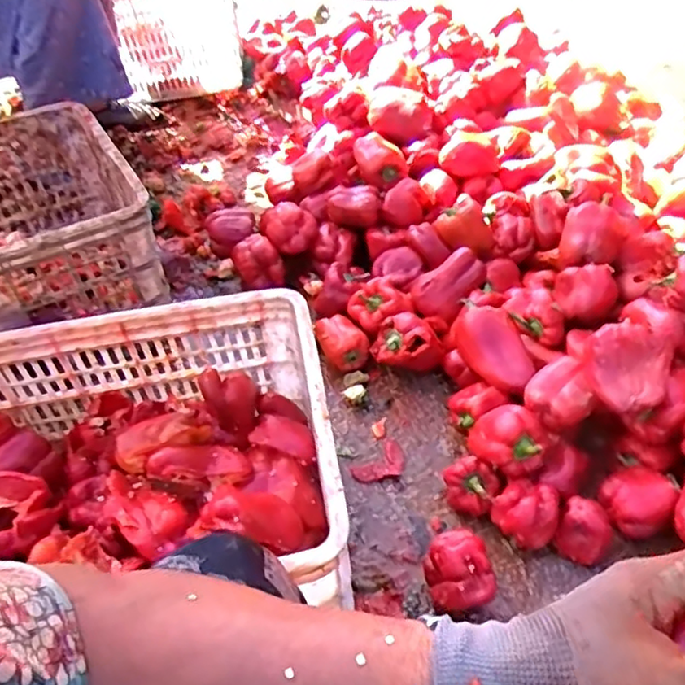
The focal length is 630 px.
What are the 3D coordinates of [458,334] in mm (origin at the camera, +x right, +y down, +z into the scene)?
(157, -10, 856)

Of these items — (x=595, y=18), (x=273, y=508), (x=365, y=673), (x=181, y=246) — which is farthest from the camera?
(x=595, y=18)

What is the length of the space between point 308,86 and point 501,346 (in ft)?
1.723

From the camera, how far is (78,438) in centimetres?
63.2

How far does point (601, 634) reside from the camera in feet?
0.797

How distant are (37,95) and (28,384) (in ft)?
0.903

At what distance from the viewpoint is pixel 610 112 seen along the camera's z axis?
1046mm

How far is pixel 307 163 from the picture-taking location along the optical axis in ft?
3.021

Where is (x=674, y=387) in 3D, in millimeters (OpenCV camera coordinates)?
(386, 52, 733)

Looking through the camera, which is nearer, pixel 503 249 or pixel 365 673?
pixel 365 673

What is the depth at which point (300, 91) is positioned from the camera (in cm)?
101.6

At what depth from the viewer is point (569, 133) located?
3.212 ft

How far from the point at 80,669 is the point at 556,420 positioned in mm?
625

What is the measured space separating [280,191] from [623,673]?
0.816 m

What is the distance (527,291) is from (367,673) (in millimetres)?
696

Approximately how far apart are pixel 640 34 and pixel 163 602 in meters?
1.291

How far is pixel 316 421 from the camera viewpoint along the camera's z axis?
0.564 metres

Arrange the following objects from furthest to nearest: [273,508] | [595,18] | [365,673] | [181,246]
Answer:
1. [595,18]
2. [181,246]
3. [273,508]
4. [365,673]

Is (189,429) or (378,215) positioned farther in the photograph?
(378,215)

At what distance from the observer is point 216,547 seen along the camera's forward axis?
340 mm

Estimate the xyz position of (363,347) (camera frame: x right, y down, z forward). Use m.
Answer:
(0.029, 0.007, 0.874)

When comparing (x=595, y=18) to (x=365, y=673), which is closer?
(x=365, y=673)

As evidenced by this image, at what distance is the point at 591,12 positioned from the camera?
1174 mm
